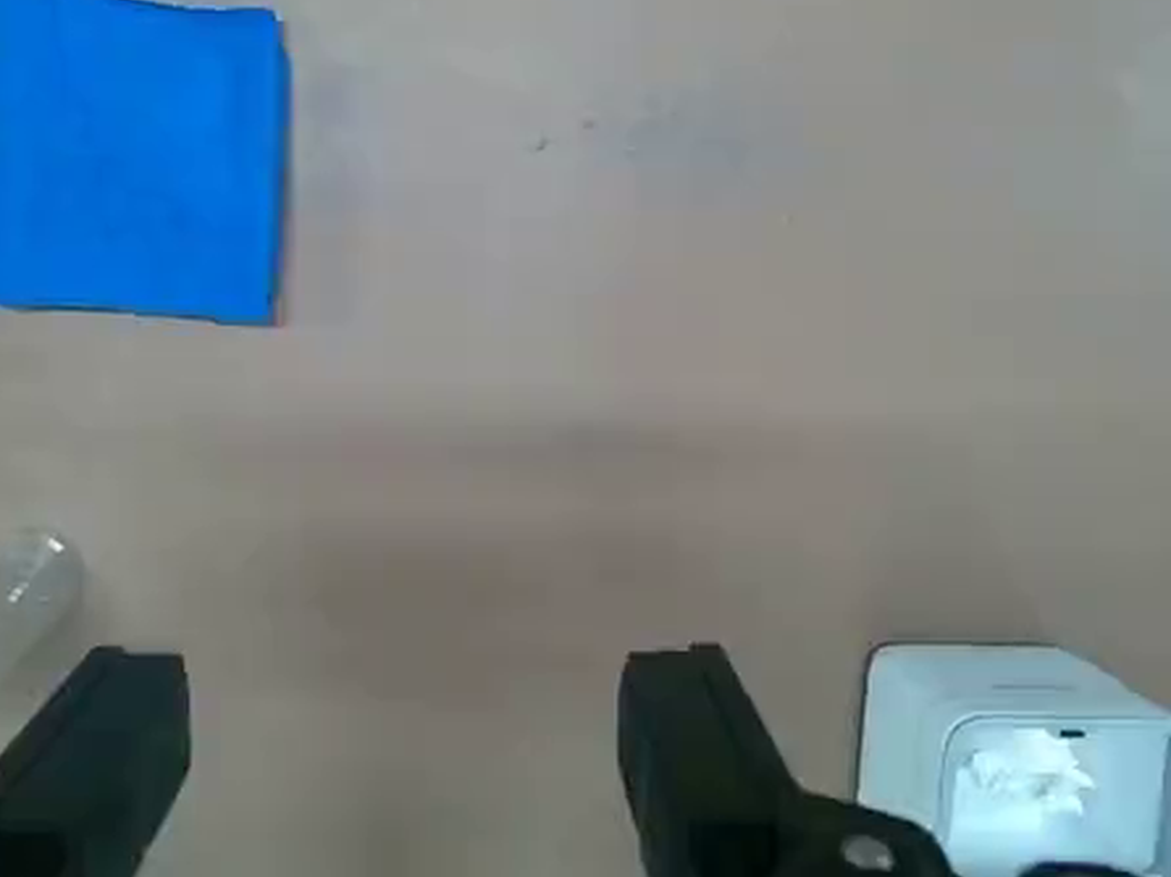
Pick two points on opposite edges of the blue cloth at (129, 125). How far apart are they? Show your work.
Actual span ≈ 18.3 cm
Endpoints: (114, 309), (140, 0)
Span in the image = sqrt((140 - 114)^2 + (309 - 0)^2) = 310 px
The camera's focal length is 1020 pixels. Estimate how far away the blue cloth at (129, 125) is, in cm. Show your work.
Depth = focal length * actual span / span in the image = 1020 * 18.3 / 310 = 60.2 cm
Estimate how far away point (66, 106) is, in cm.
59.5
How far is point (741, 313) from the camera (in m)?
0.643
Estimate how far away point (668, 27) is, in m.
0.621
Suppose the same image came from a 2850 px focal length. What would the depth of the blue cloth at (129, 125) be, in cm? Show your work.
Depth = focal length * actual span / span in the image = 2850 * 18.3 / 310 = 168.2 cm
